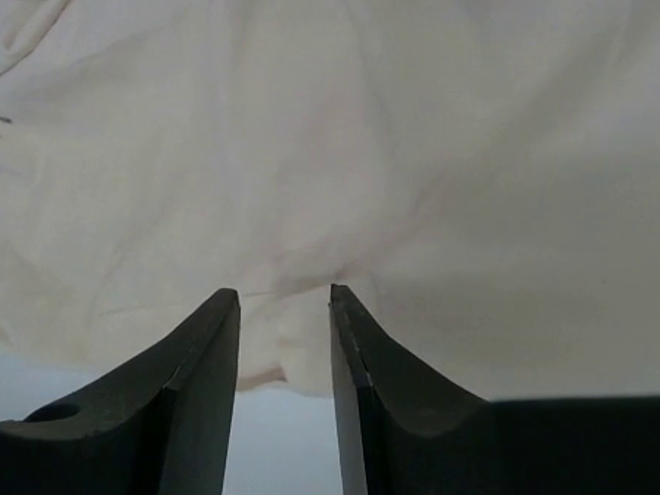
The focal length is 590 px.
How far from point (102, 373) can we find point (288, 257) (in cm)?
19.2

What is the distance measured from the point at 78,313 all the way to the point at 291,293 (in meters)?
0.184

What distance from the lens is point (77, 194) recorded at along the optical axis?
0.350 metres

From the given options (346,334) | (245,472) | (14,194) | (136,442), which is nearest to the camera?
(136,442)

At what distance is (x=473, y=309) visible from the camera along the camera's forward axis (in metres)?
0.240

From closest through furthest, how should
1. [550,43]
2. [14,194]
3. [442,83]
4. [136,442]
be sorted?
[136,442] → [550,43] → [442,83] → [14,194]

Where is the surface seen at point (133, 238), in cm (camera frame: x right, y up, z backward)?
(-11.5, 0.5, -33.7)

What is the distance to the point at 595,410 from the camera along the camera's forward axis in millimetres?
34

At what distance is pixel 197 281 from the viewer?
0.320 m

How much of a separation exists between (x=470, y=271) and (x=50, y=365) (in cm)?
33.4

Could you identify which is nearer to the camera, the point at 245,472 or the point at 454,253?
the point at 454,253

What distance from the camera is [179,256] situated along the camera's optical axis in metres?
0.321

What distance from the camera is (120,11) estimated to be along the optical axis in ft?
0.897

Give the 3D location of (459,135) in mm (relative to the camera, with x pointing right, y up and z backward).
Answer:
(50, 43, -225)

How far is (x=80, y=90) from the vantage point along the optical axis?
1.008 feet

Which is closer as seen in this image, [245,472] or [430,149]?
[430,149]

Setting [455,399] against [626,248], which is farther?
[626,248]

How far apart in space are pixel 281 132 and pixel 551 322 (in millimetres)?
137

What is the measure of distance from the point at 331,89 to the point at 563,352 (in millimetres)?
140

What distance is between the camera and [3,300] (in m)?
0.438

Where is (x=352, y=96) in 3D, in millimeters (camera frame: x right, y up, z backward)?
(9, 63, -243)

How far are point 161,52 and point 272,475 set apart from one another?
9.20 inches

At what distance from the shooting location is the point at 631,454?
1.28 inches
